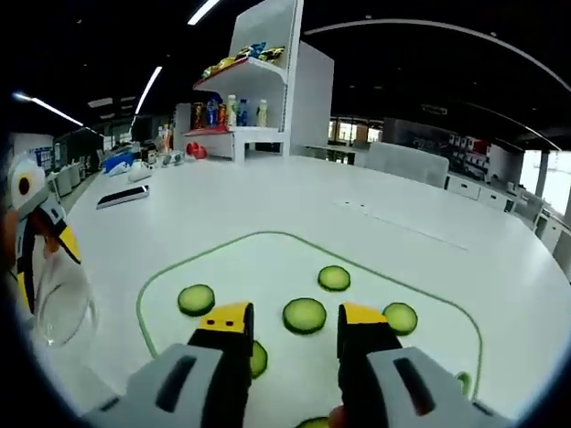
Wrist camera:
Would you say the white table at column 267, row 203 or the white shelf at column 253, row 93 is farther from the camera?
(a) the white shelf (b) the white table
a
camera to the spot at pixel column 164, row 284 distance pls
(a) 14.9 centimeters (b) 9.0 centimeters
a
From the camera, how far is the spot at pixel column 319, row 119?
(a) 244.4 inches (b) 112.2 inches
b
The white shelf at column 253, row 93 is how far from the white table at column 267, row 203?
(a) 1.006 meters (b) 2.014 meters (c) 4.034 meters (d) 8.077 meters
a
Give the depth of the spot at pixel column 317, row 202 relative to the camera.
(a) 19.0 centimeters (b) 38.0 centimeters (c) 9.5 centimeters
b
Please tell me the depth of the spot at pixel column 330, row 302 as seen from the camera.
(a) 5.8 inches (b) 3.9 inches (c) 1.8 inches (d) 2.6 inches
a
